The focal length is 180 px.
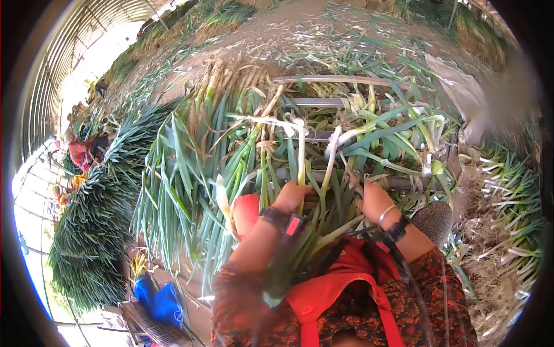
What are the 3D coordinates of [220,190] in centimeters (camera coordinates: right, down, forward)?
(-16.7, 3.2, 44.9)

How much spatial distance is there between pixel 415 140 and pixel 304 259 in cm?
55.9

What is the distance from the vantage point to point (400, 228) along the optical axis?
12.09 inches

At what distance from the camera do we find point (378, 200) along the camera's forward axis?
1.246 feet

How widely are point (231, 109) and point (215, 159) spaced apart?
10.38 inches

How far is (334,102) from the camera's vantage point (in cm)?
68.2

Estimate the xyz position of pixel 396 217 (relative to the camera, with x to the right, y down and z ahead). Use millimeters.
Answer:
(246, 85, 324)

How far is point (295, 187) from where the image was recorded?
1.385 ft

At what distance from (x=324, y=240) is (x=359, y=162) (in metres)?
0.282

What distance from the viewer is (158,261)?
0.907 meters

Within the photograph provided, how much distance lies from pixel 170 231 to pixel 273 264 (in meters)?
0.441

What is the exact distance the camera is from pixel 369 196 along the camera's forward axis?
15.58 inches

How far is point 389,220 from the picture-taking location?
329 millimetres

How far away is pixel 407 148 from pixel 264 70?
818 mm

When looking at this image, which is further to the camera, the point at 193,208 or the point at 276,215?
the point at 193,208

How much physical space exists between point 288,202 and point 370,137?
373mm

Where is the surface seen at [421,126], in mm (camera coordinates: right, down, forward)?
(528, -197, 510)

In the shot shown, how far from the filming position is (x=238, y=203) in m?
0.495

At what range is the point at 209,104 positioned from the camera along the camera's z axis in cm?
66.9
